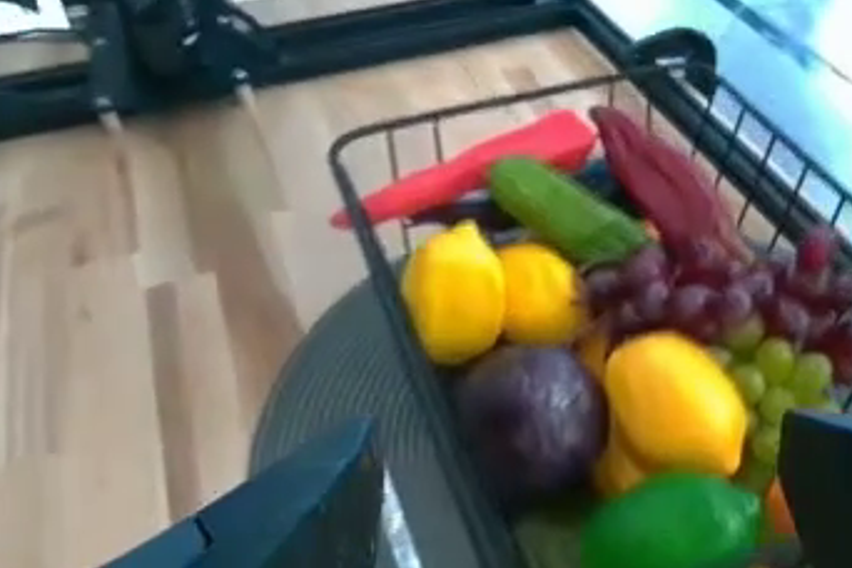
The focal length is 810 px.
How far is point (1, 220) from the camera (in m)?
0.57
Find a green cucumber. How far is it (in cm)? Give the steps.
Location: (591, 232)
Edge pixels: (544, 241), (582, 185)
Apparent size = sqrt((582 - 544)^2 + (241 - 185)^2) = 68 px
Actual size ≈ 3.5 cm
Depth = focal length * actual size / apparent size = 810 * 3.5 / 68 = 41.7 cm
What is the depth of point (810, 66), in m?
2.67
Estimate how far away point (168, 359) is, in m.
0.48
